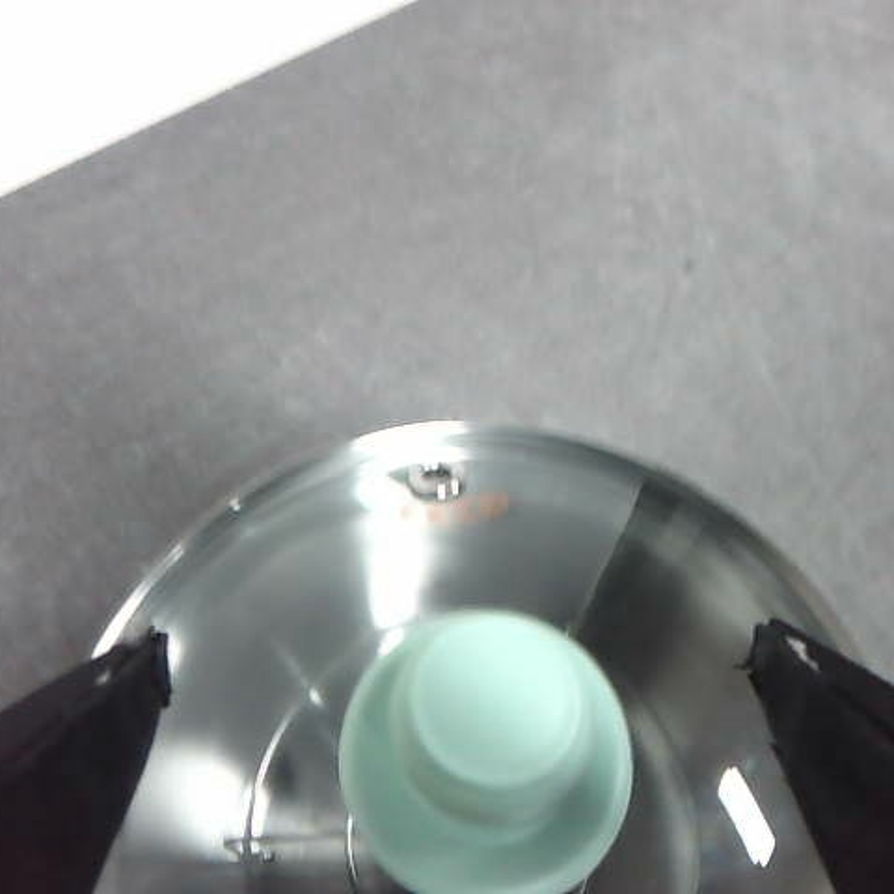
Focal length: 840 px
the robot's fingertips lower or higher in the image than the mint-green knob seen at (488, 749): higher
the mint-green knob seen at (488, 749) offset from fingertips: 0.3cm to the right, then 1.4cm down, then 0.4cm back
